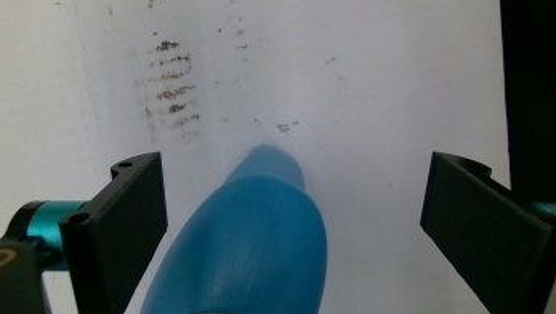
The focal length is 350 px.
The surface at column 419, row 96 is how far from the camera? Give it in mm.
257 millimeters
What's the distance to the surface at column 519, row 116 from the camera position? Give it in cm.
37.9 centimeters
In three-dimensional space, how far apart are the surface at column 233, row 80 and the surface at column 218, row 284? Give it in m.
0.184 meters
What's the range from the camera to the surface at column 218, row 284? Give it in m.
0.093 meters
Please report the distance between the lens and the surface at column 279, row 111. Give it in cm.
25.5 centimeters
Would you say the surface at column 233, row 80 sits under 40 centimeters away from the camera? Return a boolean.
true
